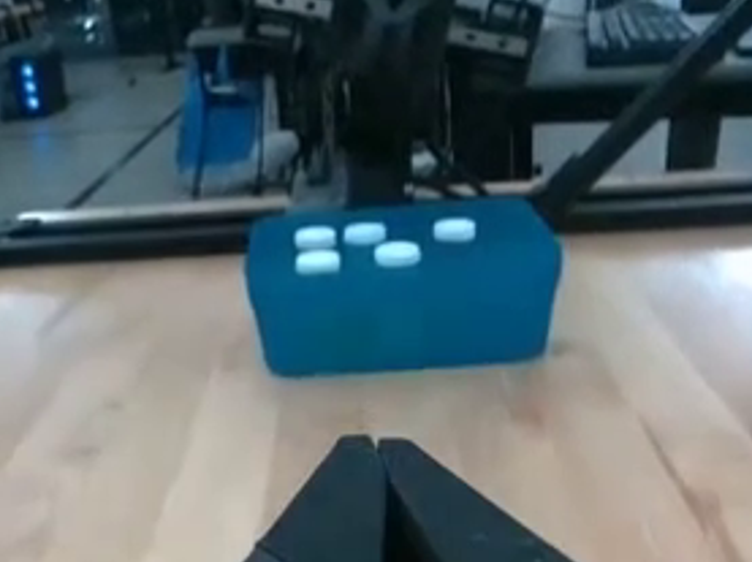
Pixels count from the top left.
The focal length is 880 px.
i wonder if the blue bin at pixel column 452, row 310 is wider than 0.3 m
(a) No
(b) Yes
(a) No
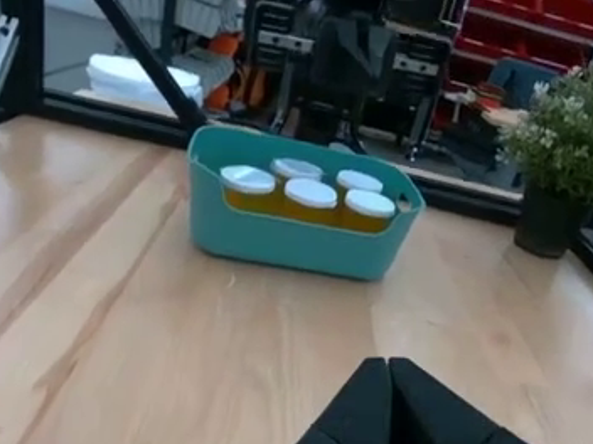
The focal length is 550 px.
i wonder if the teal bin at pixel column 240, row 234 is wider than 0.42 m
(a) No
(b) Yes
(a) No
